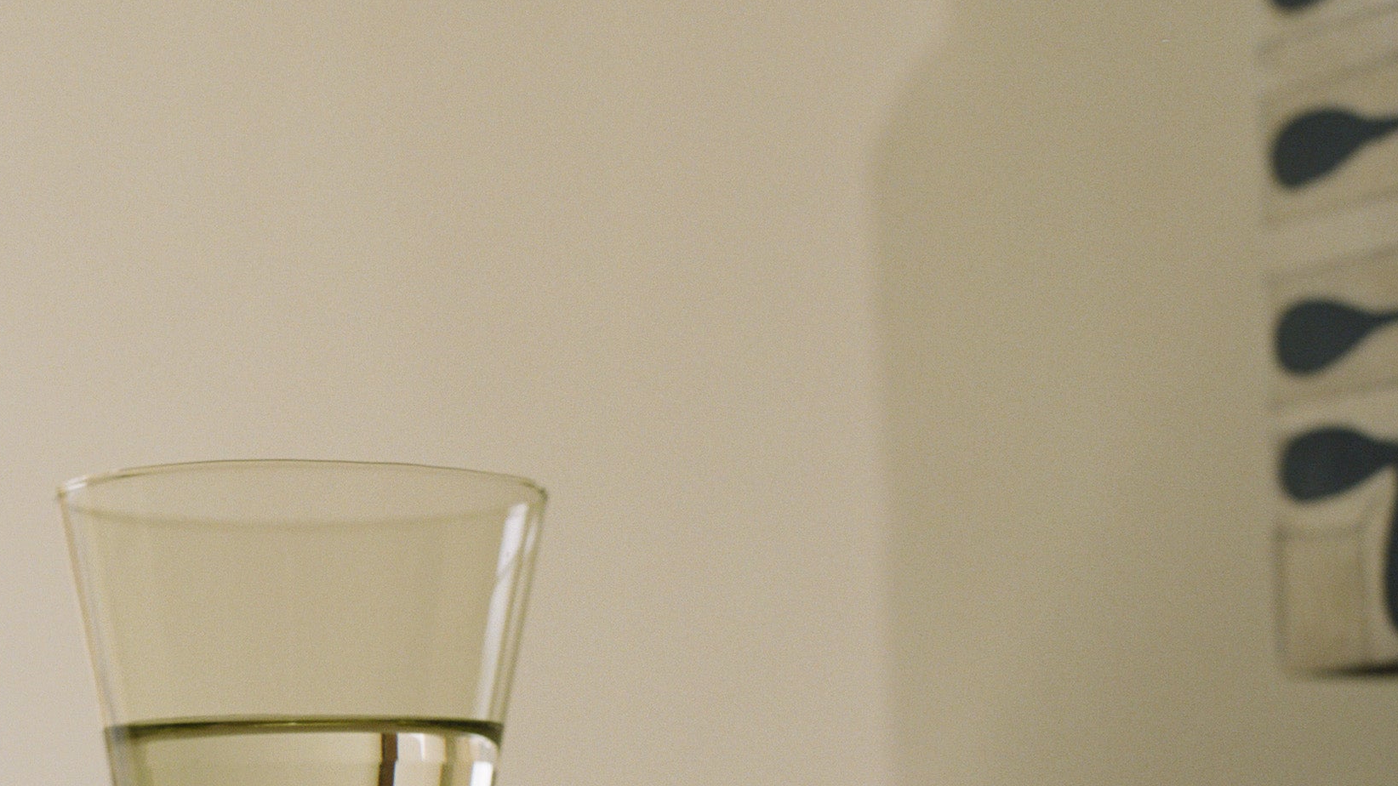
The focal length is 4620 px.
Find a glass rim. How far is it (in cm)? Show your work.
Location: (309, 472)
Endpoints: (56, 491), (544, 491)
Apparent size = 544 - 56 = 488 px
Real size ~ 8.4 cm
Distance from the camera = focal length * real size / apparent size = 4620 * 8.4 / 488 = 79.5 cm
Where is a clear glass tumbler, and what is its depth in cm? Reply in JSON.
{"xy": [300, 728], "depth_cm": 77.4}
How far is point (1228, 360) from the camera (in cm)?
92.8
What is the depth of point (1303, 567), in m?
0.865
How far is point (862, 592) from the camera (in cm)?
101.2
